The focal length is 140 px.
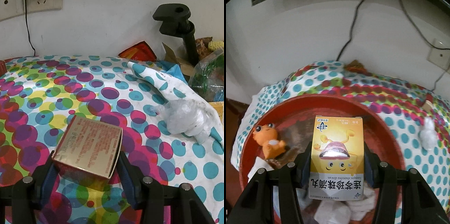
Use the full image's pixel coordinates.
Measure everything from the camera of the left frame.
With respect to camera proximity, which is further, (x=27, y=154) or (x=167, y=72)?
(x=167, y=72)

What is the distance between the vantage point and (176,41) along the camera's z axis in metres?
0.289

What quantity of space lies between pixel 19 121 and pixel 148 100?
0.190 meters

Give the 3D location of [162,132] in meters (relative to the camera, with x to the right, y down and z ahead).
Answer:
(0.068, 0.025, 0.170)

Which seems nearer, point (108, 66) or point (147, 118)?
point (147, 118)

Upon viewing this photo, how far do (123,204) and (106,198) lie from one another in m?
0.017

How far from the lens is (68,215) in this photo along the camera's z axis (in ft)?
0.283

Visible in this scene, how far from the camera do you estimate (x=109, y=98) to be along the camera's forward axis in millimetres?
198

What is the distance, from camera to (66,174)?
9.5 centimetres

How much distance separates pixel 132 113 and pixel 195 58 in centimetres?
24.6

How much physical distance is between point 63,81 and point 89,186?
17.0 cm

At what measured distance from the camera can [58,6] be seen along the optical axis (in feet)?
0.653

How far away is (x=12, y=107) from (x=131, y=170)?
17.8 centimetres

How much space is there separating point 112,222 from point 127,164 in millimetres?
58

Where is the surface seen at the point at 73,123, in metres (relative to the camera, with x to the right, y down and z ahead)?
(-0.030, 0.009, 0.102)

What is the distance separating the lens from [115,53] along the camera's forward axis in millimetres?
305

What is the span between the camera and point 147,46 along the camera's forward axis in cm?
28.4

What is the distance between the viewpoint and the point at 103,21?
0.245 m

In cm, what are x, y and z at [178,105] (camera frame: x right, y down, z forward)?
(8.6, -0.9, 15.7)

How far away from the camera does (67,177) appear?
10.2 cm

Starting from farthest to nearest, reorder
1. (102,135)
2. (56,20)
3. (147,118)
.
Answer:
1. (56,20)
2. (147,118)
3. (102,135)

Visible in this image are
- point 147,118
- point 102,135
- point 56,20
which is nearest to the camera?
point 102,135

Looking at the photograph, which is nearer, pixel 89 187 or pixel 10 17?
pixel 89 187
